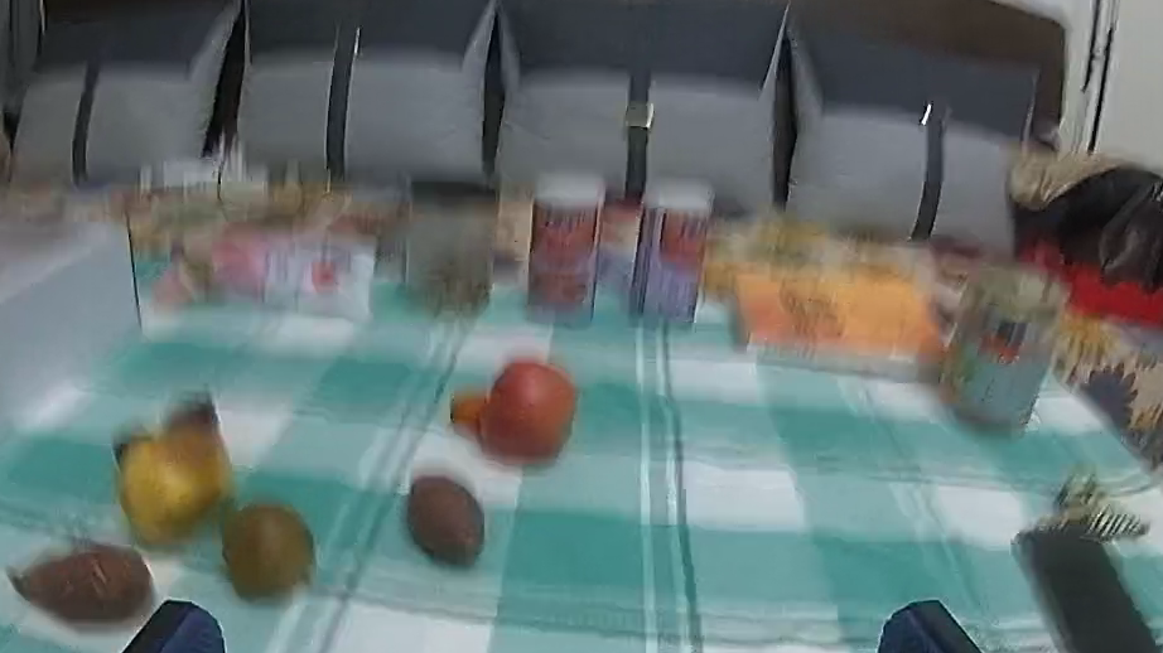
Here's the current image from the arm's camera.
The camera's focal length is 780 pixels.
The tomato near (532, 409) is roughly 2.2in across.
